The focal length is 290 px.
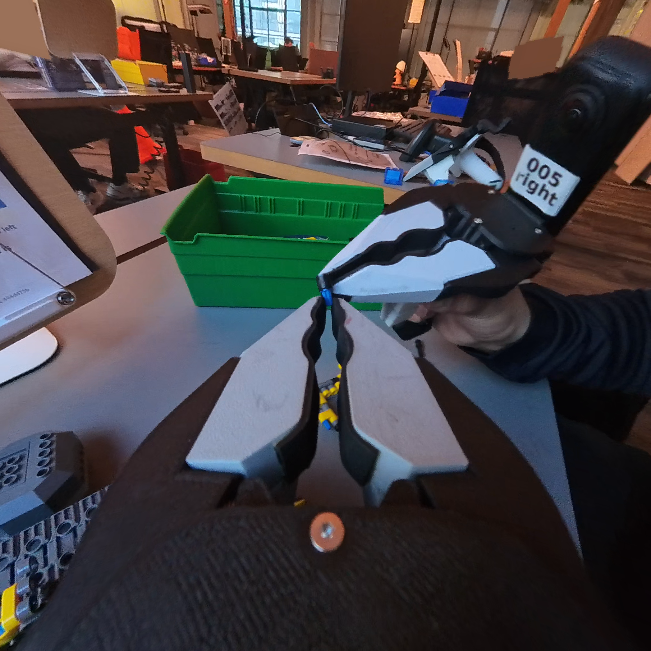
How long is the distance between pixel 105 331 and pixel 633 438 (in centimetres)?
161.6

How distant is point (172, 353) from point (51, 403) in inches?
4.00

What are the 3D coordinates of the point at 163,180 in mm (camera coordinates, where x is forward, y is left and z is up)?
(2606, 1430, 1282)

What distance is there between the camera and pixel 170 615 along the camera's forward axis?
0.134ft

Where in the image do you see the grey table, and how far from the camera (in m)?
(134,358), 0.299 m

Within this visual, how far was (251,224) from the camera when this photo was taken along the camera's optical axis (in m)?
0.491

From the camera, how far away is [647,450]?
101.9 cm

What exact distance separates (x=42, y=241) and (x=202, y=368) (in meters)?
0.171

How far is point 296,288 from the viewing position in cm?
36.0

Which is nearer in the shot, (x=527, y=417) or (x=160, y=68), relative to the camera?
(x=527, y=417)

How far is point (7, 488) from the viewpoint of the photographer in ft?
0.558

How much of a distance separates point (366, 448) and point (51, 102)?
185.7 centimetres

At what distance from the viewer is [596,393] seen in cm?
63.2

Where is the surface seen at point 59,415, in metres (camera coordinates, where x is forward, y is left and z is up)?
(0.247, 0.225, -0.076)

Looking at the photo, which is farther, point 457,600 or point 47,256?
point 47,256

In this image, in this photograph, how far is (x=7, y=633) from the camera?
118 millimetres

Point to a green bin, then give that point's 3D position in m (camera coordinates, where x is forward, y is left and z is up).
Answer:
[246, 269], at (0.333, 0.090, 0.064)

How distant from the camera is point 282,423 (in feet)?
0.240

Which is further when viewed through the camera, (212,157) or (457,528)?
(212,157)
